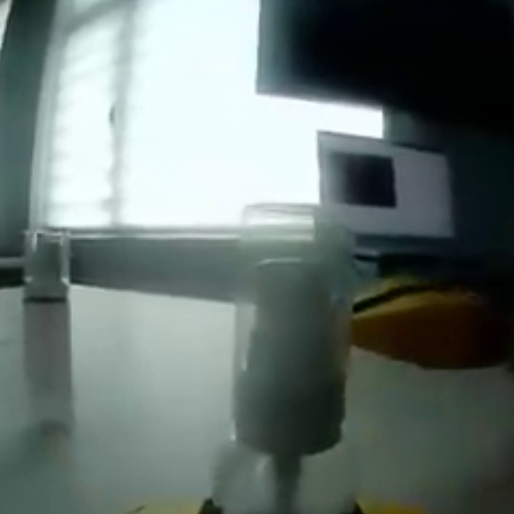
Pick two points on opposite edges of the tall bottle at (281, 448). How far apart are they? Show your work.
Physical size ≈ 2.4 cm
Endpoints: (230, 448), (344, 448)
Size in the image = 344 - 230 = 114 px
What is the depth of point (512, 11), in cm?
81.6
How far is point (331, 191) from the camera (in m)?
0.906
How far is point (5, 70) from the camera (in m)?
2.318
